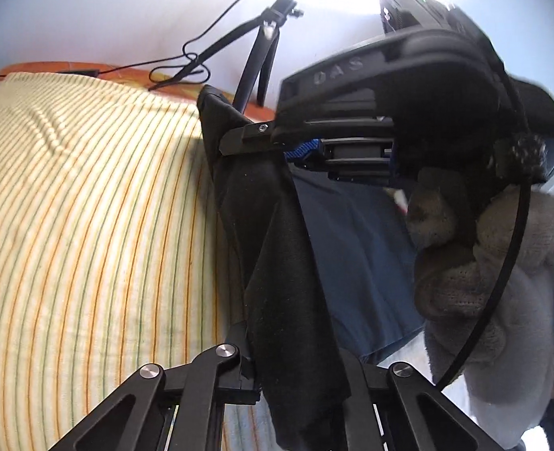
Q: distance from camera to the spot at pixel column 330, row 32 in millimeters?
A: Close to 277 mm.
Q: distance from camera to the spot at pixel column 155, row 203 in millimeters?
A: Close to 151 mm.
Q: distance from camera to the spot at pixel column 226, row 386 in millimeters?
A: Close to 68 mm.
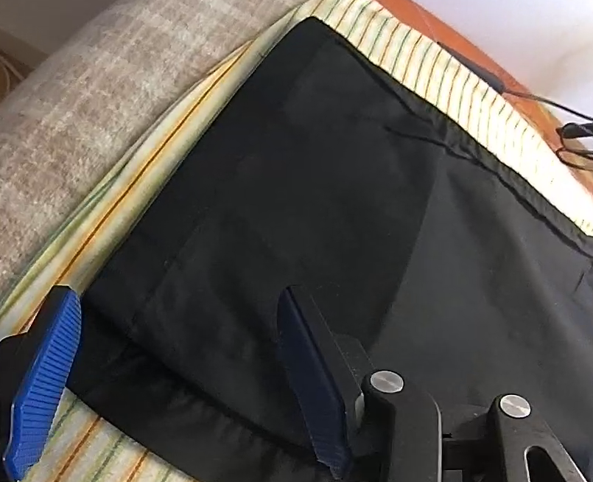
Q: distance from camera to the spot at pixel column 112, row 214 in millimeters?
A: Close to 138 mm.
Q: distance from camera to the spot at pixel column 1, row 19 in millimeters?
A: Close to 459 mm.
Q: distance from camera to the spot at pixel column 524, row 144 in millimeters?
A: Close to 295 mm.
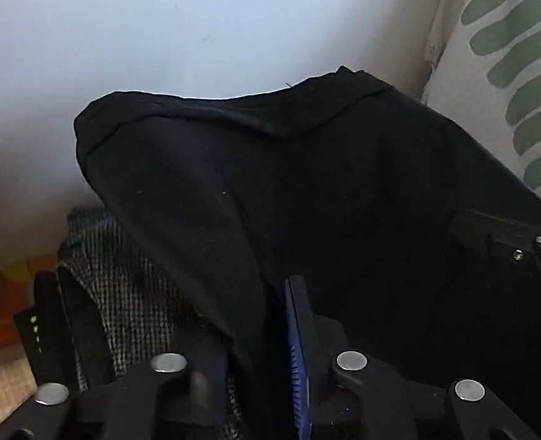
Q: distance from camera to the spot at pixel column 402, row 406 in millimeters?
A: Close to 65 mm.
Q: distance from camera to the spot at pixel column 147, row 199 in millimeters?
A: Close to 109 mm.
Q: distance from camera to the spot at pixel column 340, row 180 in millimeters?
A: Close to 174 mm.
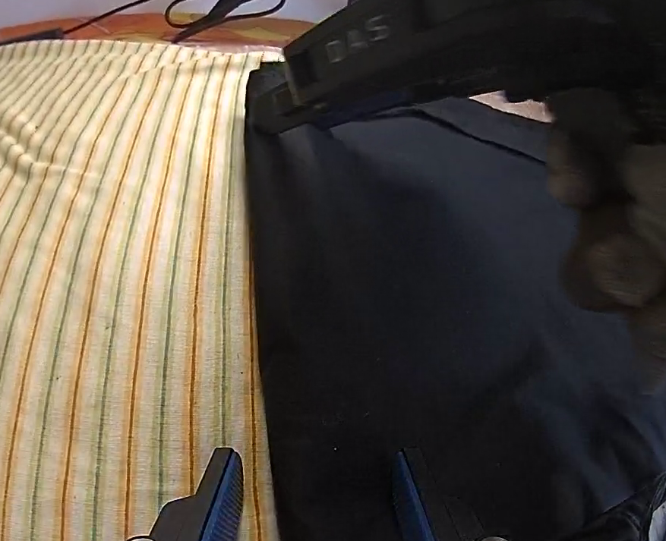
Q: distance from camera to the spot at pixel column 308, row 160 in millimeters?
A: Close to 196 mm.
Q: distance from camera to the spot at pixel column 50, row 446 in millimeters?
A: Close to 101 mm.
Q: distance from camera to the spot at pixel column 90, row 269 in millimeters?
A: Close to 141 mm.
